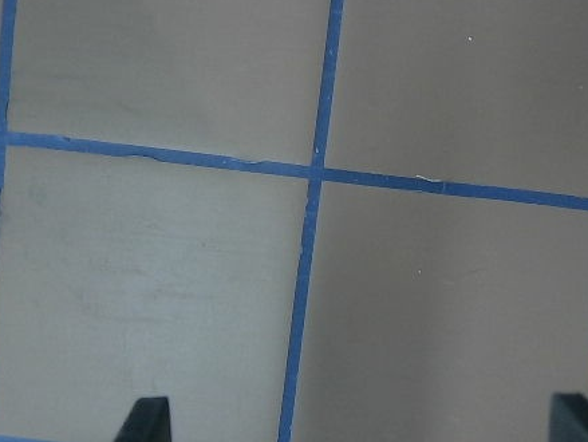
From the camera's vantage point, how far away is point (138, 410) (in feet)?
0.466

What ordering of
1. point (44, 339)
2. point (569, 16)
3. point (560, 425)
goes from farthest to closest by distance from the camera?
point (44, 339) > point (569, 16) > point (560, 425)

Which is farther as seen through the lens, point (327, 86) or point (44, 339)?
point (44, 339)

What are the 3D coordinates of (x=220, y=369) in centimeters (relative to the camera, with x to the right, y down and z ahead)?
(-5.7, 11.5, 49.4)

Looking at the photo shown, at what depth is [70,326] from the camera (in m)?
0.491

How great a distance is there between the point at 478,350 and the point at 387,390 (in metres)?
0.078

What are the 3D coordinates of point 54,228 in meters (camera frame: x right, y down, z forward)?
(-0.184, 0.005, 0.481)

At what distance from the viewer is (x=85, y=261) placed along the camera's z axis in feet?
1.588

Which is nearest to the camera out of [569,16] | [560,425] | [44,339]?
[560,425]

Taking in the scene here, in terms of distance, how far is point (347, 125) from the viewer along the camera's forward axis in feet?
1.529

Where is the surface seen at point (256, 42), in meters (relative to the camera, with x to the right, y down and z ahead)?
(-0.028, -0.134, 0.459)

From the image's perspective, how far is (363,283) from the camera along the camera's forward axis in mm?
482

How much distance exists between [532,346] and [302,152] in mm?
236

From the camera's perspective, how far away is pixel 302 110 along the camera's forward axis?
1.526 ft

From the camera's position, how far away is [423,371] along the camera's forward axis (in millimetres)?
491

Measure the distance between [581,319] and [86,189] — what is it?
1.300 ft

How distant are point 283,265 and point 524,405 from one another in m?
0.220

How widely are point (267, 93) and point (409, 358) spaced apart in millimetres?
233

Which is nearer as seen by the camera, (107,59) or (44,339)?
(107,59)

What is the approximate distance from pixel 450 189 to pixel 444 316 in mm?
99

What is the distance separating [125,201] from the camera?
47.7 centimetres

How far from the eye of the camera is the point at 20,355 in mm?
495

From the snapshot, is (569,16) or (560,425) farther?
(569,16)
